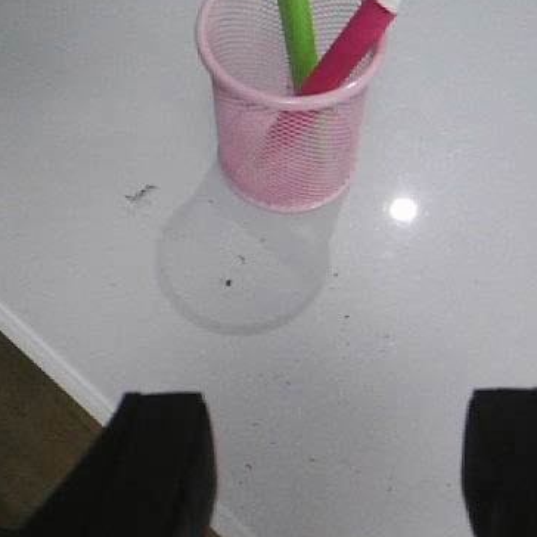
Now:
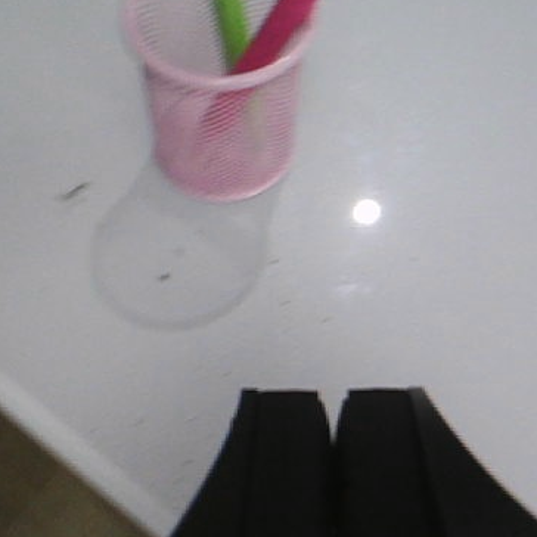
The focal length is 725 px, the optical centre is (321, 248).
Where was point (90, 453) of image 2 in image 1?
hidden
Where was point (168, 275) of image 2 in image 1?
[231, 280]
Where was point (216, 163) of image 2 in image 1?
[280, 175]
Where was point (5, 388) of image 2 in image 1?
[74, 384]
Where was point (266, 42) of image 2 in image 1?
[335, 65]
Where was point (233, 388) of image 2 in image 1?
[289, 396]
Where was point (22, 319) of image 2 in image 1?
[92, 317]
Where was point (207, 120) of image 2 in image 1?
[276, 137]
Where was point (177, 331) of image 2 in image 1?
[237, 337]
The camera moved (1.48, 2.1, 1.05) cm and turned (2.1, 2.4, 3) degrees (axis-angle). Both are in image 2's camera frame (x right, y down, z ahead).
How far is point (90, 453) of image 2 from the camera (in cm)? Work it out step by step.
In image 1: hidden, so can't triangulate
Estimated depth ≈ 33.3 cm
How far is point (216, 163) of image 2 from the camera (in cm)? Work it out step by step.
In image 1: (280, 175)
Lens distortion: small
With the camera's turn undone = (280, 175) rotated by (-2.1, -2.4, -3) degrees = (247, 205)
Shift in y = 205 − 163 = 42 px
Pixels from centre = 205 − 248 = -43 px
Depth = (focal length × move down − pixels from centre × move ahead) ÷ shift = (725 × 2.1 − (-43) × 1.05) ÷ 42 = (1522.5 − (-45.15)) ÷ 42 = 1567.65 ÷ 42 = 37.3 cm
